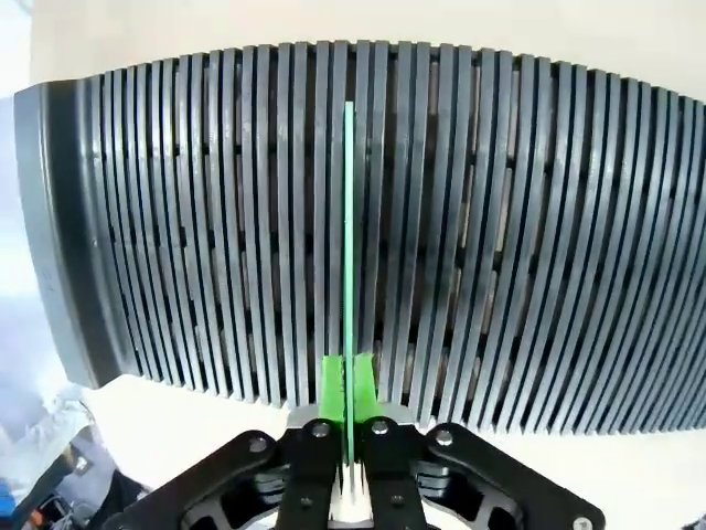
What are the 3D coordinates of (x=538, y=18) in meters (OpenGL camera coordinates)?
(0.082, 0.111, -0.138)

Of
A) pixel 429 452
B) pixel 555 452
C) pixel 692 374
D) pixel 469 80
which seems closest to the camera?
pixel 429 452

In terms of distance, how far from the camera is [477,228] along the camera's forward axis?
0.16 metres

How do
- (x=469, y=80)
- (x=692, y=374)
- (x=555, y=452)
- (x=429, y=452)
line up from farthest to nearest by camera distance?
(x=555, y=452), (x=692, y=374), (x=469, y=80), (x=429, y=452)

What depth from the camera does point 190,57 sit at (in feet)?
0.49

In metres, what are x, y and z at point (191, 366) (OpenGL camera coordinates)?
(-0.092, -0.054, -0.210)

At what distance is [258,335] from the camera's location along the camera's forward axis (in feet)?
0.63

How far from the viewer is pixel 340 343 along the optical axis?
18.9 centimetres

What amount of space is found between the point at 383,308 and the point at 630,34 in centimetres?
17.9

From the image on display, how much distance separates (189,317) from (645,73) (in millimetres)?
259

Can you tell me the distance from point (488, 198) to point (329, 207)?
66 mm

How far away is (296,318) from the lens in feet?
0.61

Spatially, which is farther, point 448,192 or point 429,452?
point 448,192

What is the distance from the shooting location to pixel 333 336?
186 mm

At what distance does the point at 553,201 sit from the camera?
14.6 centimetres

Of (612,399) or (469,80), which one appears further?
(612,399)

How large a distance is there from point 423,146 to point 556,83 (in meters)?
0.06

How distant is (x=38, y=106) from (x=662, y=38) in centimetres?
30.8

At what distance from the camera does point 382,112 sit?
14.5 cm

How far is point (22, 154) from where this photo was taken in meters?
0.15

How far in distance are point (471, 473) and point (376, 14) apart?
0.575 feet

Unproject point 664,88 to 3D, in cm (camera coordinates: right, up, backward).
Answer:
(13.2, 7.7, -11.9)

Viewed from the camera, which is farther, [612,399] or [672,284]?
[612,399]
